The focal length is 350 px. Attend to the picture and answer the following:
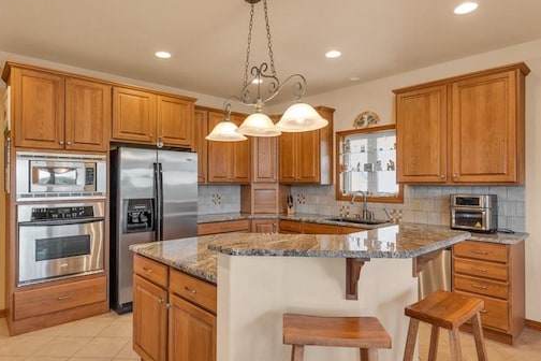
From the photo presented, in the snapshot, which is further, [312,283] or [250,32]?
[250,32]

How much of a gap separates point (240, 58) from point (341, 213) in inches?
97.3

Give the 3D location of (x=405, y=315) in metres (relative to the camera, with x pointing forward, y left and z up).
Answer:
(1.88, -0.72, -0.72)

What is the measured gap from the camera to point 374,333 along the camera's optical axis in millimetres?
1463

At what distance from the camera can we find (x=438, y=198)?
12.7ft

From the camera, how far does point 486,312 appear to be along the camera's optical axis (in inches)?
118

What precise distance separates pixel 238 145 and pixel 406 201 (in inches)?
93.9

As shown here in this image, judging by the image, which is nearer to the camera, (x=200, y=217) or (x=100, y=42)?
(x=100, y=42)

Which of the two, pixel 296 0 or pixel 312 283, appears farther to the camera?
pixel 296 0

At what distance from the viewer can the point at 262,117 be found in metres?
2.26

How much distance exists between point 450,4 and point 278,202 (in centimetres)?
339

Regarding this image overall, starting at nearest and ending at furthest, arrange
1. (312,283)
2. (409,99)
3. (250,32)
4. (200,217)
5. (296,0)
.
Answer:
(312,283)
(296,0)
(250,32)
(409,99)
(200,217)

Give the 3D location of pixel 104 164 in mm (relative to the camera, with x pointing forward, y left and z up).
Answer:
(3505, 1690, 160)

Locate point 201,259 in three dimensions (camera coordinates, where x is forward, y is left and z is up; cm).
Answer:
(205, 41, -47)

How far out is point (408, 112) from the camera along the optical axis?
3.76 meters

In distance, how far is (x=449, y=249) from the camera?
3252mm

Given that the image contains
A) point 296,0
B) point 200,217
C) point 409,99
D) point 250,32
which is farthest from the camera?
point 200,217

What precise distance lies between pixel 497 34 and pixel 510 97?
22.1 inches

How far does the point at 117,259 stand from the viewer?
11.6 ft

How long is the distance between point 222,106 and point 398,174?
9.43 feet

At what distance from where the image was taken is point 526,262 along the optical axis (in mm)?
3290

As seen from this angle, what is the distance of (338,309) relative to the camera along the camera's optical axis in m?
1.76

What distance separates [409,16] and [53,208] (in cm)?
351
